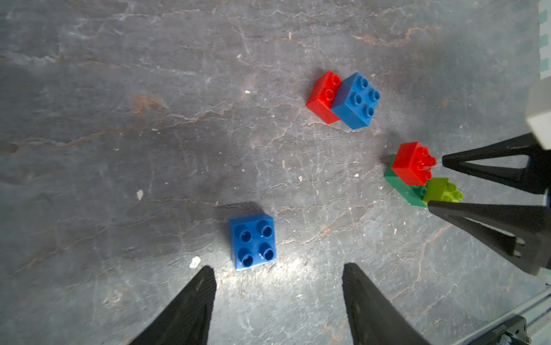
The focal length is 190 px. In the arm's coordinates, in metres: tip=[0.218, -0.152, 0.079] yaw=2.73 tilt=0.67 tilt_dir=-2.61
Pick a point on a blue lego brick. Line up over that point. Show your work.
Blue lego brick: at (251, 230)
Where the gripper would land: (249, 247)
Offset right in the image ≈ 0.002 m
Offset up in the image ≈ 0.010 m
Image right, in the arm's axes = (cos(yaw), sin(yaw)) = (cos(2.73), sin(2.73)) = (-0.916, 0.400)
Image up, in the arm's axes = (-sin(yaw), cos(yaw)) = (-0.400, -0.916)
Move = offset right × image right + offset up × image up = 0.002 × (-0.916, 0.400) + 0.010 × (-0.400, -0.916) = (-0.006, -0.008) m
New position = tip + move = (0.218, -0.152) + (-0.006, -0.008) = (0.212, -0.160) m
Distance to move = √((-0.006)² + (-0.008)²) = 0.010 m
Lined up already (within 0.02 m)? 0.010 < 0.02, so yes
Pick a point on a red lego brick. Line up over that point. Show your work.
Red lego brick: at (414, 162)
Where the gripper would land: (249, 247)
Offset right in the image ≈ 0.168 m
Offset up in the image ≈ 0.060 m
Image right, in the arm's axes = (cos(yaw), sin(yaw)) = (cos(2.73), sin(2.73)) = (-0.916, 0.400)
Image up, in the arm's axes = (-sin(yaw), cos(yaw)) = (-0.400, -0.916)
Move = offset right × image right + offset up × image up = 0.168 × (-0.916, 0.400) + 0.060 × (-0.400, -0.916) = (-0.178, 0.012) m
New position = tip + move = (0.218, -0.152) + (-0.178, 0.012) = (0.040, -0.140) m
Distance to move = √((-0.178)² + 0.012²) = 0.178 m
Lined up already (within 0.02 m)? 0.178 ≥ 0.02, so no
